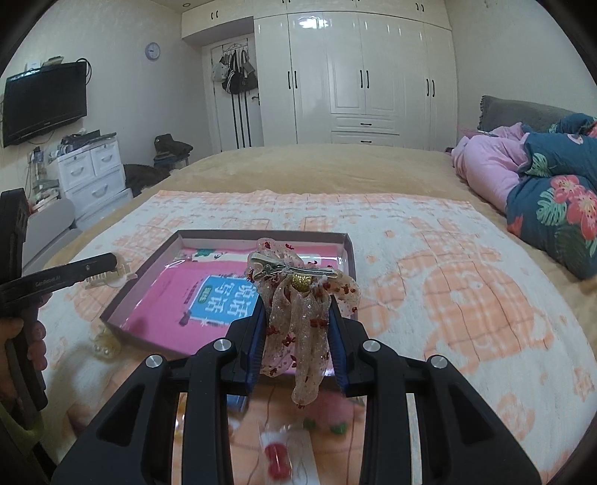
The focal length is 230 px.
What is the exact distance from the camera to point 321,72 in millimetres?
1984

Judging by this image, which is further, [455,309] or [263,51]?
[263,51]

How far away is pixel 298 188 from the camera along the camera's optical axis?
0.649m

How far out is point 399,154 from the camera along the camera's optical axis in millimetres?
1208

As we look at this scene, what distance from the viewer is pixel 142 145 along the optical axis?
1.768 m

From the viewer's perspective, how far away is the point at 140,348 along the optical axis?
20.4 centimetres

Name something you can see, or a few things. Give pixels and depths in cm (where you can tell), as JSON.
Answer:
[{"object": "blue label", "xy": [224, 298], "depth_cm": 28.5}, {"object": "box", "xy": [261, 233]}]

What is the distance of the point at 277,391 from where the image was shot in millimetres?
181

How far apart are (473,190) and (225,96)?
129.09 inches

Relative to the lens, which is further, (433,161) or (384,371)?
(433,161)

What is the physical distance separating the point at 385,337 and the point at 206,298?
22.9 cm

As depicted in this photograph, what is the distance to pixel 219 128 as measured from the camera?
2.963 metres

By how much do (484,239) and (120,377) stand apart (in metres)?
0.644

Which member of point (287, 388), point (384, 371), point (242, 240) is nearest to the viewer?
point (384, 371)

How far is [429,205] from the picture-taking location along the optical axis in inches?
20.31

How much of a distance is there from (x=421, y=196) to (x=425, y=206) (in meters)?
0.096

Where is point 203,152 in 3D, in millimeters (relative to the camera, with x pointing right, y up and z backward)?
(-1341, 1340, -2922)

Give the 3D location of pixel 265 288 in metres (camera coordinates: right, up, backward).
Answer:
(-0.017, -0.023, -0.121)
